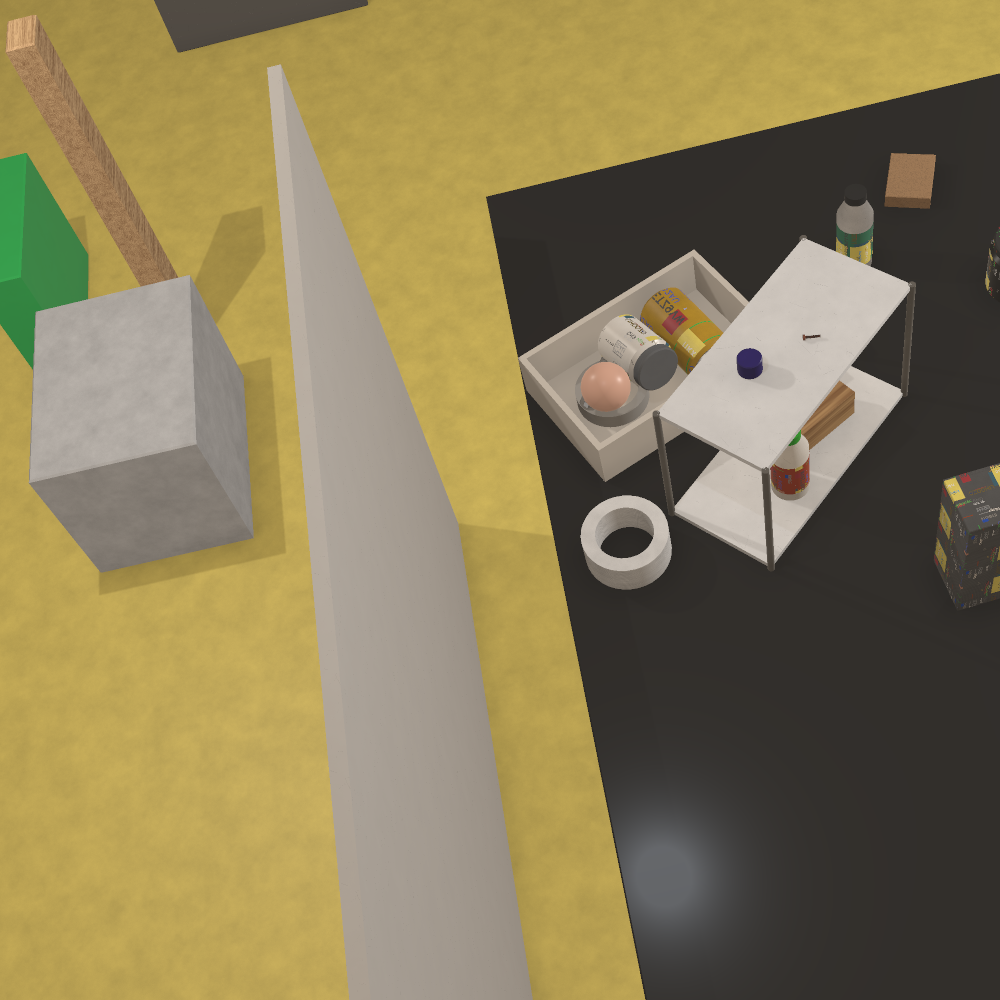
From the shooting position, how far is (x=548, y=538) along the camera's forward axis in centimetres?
306.4

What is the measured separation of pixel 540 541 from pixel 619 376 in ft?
3.65

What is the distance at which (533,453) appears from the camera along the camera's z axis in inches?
125.39

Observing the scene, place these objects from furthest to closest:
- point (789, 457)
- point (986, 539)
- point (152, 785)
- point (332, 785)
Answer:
point (152, 785) → point (789, 457) → point (986, 539) → point (332, 785)

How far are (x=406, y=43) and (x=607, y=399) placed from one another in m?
2.30

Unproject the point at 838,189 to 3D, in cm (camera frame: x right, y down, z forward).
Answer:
(50.4, -46.2, 223.2)

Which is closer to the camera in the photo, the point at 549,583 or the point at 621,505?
the point at 621,505

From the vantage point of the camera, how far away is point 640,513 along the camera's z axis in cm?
194.1

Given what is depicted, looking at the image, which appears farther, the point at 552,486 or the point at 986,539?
the point at 552,486

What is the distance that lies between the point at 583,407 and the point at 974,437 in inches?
20.30

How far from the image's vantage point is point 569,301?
7.249 feet

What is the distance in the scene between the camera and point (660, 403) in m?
2.08

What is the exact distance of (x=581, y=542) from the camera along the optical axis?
192.5cm

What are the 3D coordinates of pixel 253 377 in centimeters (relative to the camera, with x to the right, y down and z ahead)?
(-56.6, -28.1, 344.1)

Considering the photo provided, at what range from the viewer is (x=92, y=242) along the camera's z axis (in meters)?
3.78

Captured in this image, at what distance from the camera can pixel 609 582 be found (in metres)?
1.93

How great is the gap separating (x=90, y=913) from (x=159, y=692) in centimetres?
45.4
